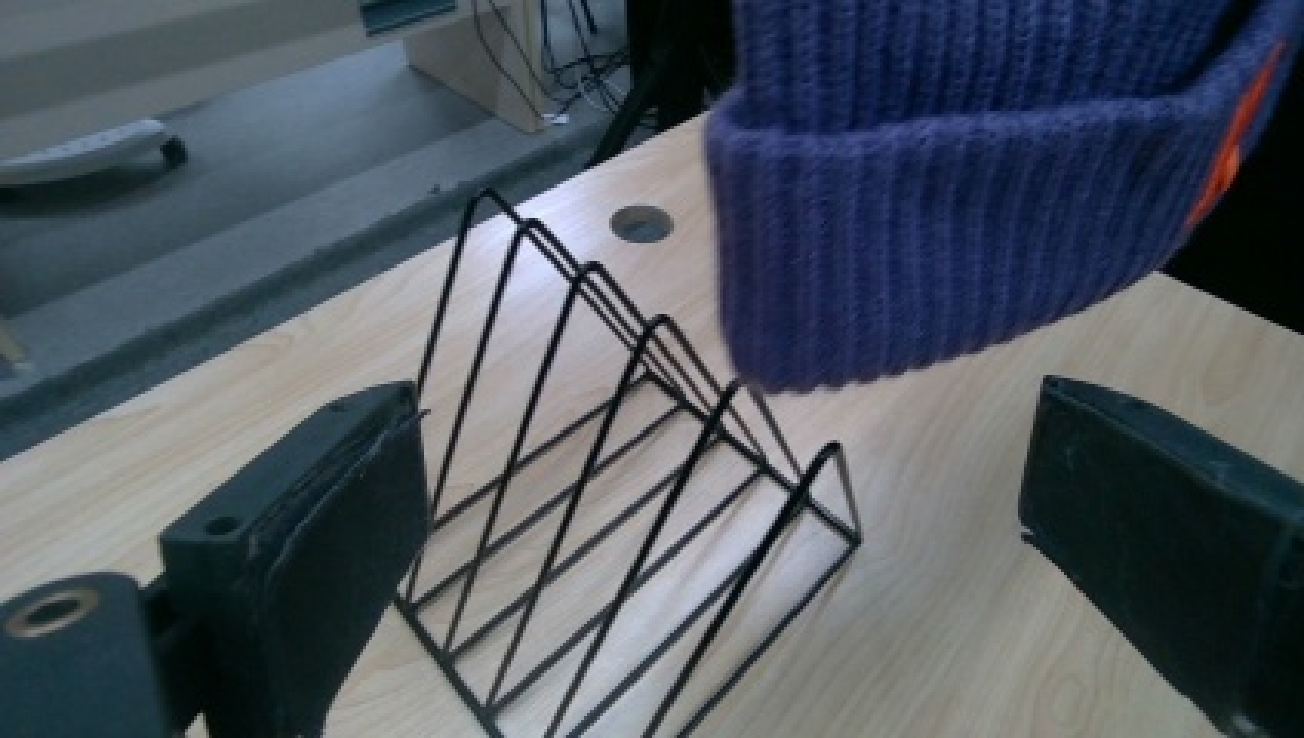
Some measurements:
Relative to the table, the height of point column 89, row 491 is zero millimetres.
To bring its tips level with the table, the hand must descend two hundred twenty-seven millimetres.
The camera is three hundred fifteen millimetres above the table.
